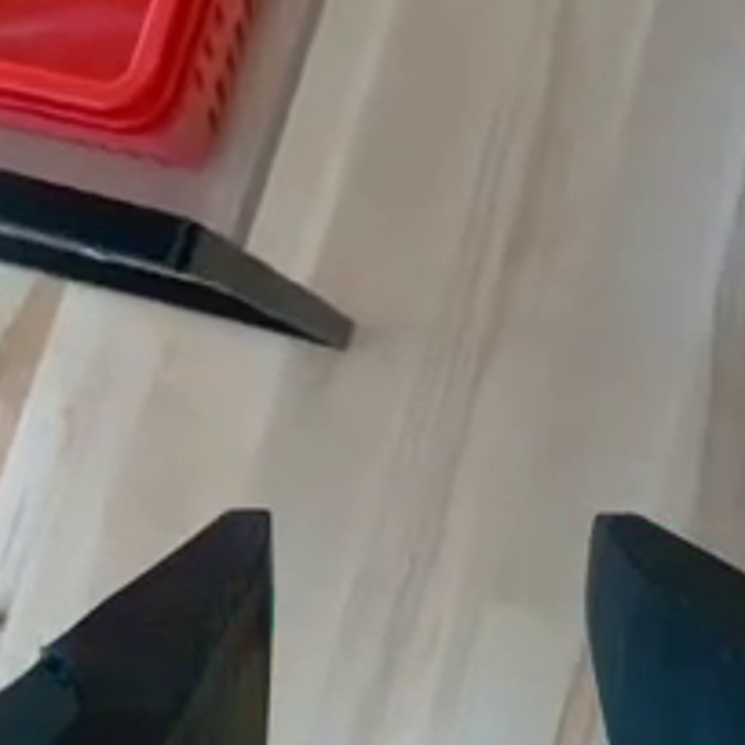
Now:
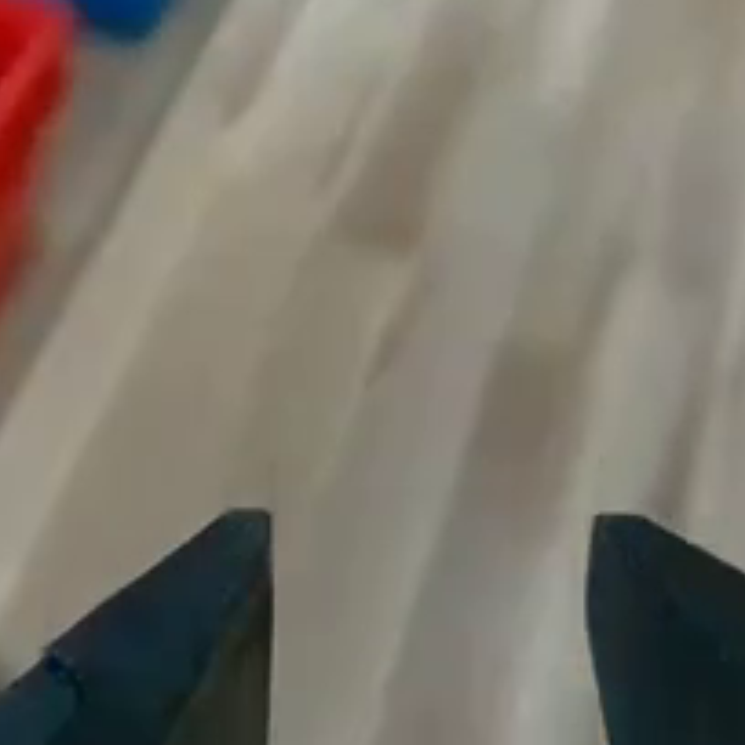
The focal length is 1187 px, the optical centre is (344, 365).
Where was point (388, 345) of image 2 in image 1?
out of view
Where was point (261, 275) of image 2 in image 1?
out of view
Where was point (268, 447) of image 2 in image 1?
[566, 46]
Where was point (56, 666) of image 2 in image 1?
on the gripper
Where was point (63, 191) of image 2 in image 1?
out of view
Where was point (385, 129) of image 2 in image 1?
out of view
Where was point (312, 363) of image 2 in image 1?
out of view
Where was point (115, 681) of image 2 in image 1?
on the gripper
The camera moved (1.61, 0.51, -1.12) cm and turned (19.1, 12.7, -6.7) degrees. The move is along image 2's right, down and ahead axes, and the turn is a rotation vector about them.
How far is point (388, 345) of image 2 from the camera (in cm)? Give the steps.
Match in image 1: out of view, so can't triangulate
Estimated depth ~ 48.7 cm
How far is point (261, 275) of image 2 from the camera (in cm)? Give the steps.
Match in image 1: out of view, so can't triangulate
Estimated depth ~ 50.0 cm
